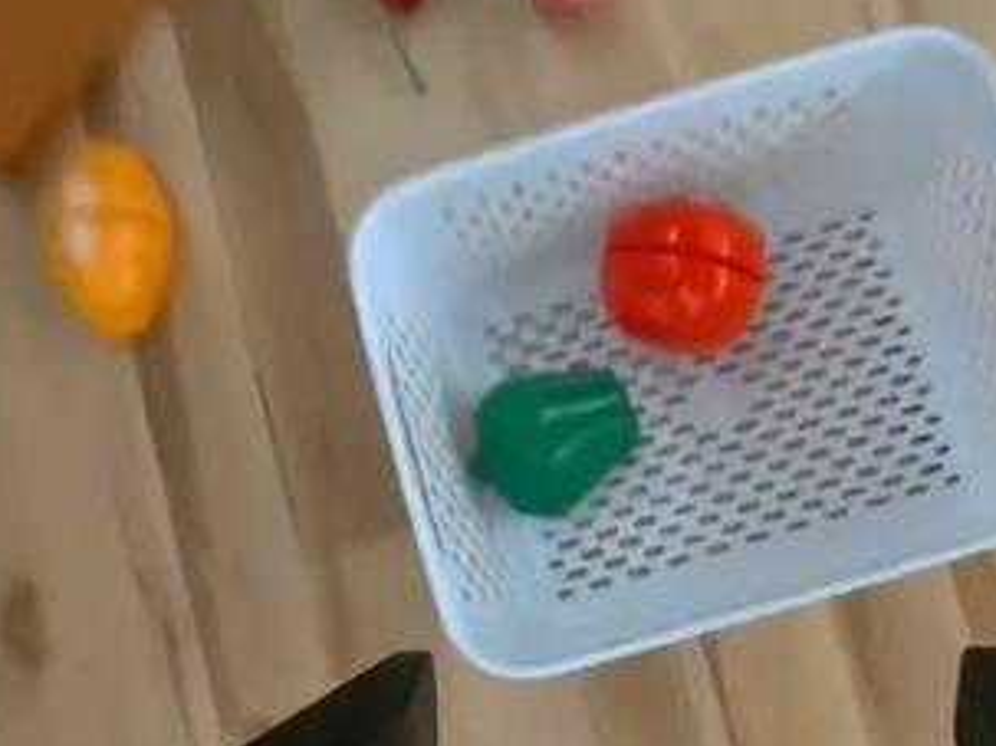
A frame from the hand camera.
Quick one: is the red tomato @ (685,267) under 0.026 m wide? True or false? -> false
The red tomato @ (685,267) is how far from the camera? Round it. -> 34 cm
